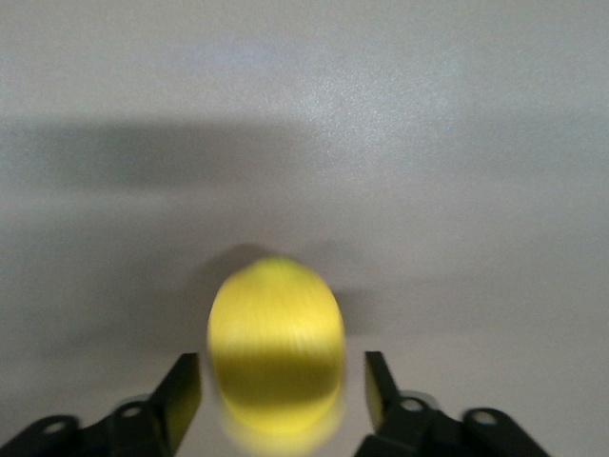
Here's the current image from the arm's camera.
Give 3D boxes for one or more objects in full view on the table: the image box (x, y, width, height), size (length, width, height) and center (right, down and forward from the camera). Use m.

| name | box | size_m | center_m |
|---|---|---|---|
| yellow lemon | [207, 256, 137, 178] | [0.071, 0.059, 0.043] | [-0.012, 0.052, 0.177] |

